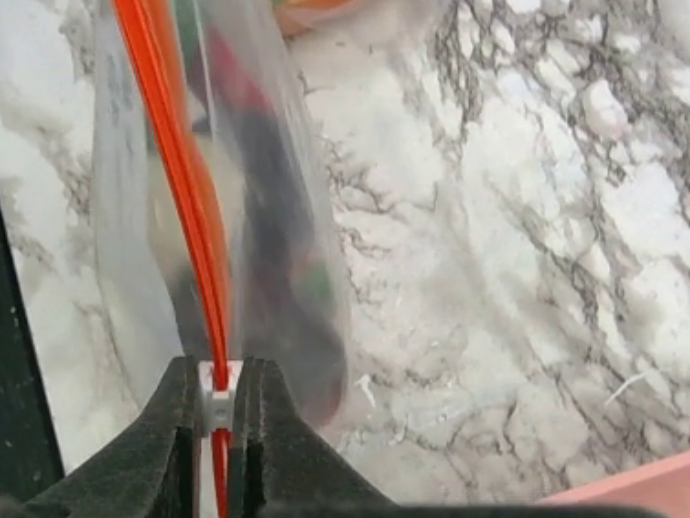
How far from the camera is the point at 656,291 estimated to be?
40.5 centimetres

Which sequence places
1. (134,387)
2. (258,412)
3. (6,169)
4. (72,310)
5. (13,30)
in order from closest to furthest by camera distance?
(258,412) → (134,387) → (72,310) → (6,169) → (13,30)

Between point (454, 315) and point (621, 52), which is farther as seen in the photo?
point (621, 52)

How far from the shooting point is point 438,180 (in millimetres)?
432

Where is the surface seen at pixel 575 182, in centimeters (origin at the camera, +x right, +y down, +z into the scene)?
(12.9, -4.3, 42.7)

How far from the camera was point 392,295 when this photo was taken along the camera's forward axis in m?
0.410

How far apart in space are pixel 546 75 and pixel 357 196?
5.35 inches

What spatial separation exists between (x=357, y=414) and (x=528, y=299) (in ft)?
0.368

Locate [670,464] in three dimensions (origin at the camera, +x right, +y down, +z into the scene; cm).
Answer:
(12.8, 8.1, 29.7)

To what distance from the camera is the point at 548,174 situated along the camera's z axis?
1.410ft

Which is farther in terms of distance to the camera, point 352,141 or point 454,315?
point 352,141

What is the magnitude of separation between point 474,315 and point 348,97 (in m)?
0.155

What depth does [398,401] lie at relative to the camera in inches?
15.37

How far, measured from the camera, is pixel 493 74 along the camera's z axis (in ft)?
1.485

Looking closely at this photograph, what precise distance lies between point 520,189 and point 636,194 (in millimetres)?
62

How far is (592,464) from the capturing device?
1.236 feet

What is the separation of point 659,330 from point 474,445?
0.379ft

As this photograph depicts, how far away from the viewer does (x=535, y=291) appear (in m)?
0.408

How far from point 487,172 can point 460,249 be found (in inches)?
1.98

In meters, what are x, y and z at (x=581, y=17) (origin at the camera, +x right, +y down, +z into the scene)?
(0.143, -0.148, 0.463)

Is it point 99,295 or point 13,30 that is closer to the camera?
point 99,295

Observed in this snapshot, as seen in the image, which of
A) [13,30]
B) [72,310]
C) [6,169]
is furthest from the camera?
[13,30]

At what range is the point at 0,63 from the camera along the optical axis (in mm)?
475
